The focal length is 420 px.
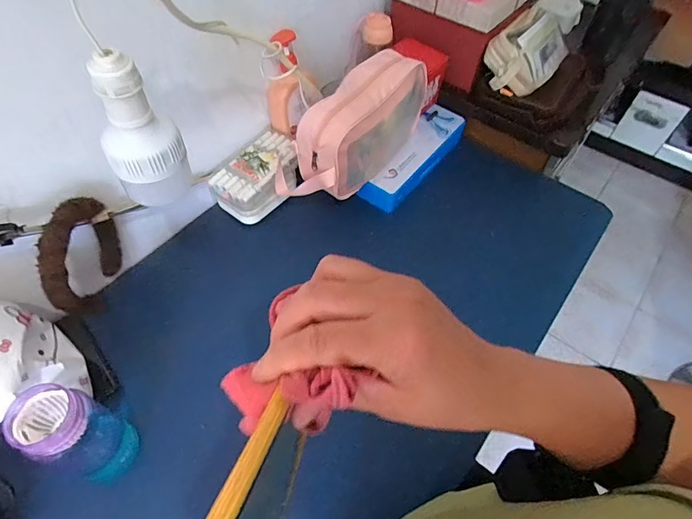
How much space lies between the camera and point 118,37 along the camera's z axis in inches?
21.53

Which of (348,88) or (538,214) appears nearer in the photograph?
(348,88)

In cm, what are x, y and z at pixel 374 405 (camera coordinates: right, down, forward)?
(1.4, 7.3, 21.1)

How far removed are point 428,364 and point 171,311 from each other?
0.72 meters

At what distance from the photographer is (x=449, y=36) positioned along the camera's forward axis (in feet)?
2.82

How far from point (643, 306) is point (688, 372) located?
0.38 m

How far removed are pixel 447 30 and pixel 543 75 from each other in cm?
21.9

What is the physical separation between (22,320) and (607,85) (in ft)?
4.02

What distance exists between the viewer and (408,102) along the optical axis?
0.75m

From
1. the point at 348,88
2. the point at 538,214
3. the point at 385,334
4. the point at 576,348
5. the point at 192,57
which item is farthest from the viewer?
the point at 576,348

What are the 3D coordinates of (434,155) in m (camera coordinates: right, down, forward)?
(0.184, -0.217, 0.878)

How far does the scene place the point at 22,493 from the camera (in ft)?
1.68

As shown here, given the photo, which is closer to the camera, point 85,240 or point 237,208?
point 85,240

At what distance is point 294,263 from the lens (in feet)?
2.93

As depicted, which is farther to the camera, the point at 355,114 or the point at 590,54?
the point at 590,54

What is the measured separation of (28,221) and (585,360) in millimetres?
2085

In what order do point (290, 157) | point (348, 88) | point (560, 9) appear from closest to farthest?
point (348, 88)
point (290, 157)
point (560, 9)

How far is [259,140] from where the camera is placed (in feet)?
2.66

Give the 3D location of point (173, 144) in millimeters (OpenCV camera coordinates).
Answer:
(-159, -106, 389)

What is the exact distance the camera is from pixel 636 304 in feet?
7.99

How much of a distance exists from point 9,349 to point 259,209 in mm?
422

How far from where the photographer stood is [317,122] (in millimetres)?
661

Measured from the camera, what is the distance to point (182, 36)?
600mm
